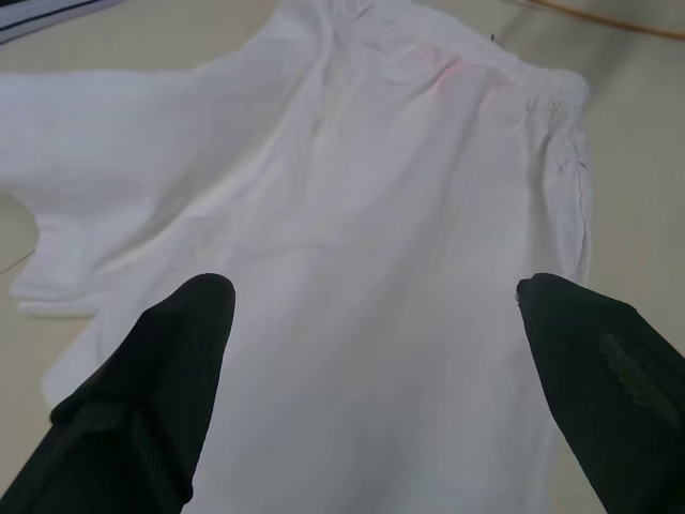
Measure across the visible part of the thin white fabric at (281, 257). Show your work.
Physical size ≈ 32.8 cm
Edge pixels: (32, 257), (587, 257)
Size in the image = 587 − 32 = 555 px
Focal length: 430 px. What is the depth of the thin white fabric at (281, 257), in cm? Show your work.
Depth = focal length × physical size / size in the image = 430 × 32.8 / 555 = 25.4 cm
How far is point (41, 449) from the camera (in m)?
0.056
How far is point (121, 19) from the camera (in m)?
0.379
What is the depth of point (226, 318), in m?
0.096
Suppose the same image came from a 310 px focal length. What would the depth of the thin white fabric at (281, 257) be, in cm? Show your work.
Depth = focal length × physical size / size in the image = 310 × 32.8 / 555 = 18.3 cm
